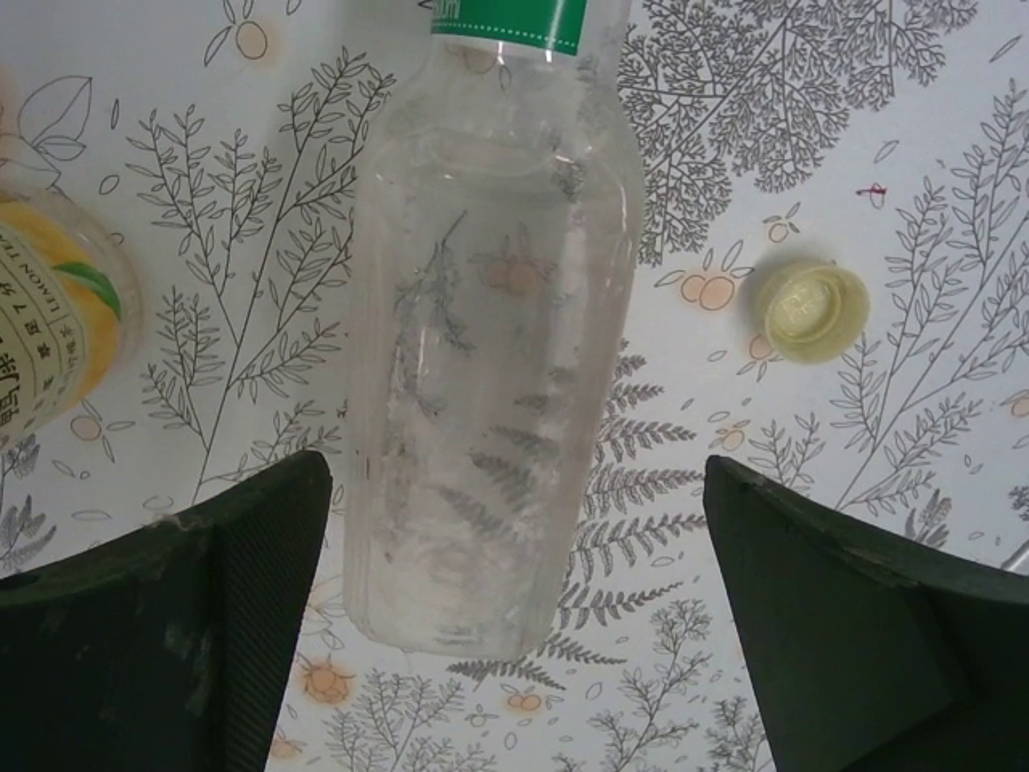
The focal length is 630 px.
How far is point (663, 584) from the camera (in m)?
0.238
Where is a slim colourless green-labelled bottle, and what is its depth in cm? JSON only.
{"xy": [499, 221], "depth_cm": 18.2}
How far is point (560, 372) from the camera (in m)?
0.201
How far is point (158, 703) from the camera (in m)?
0.079
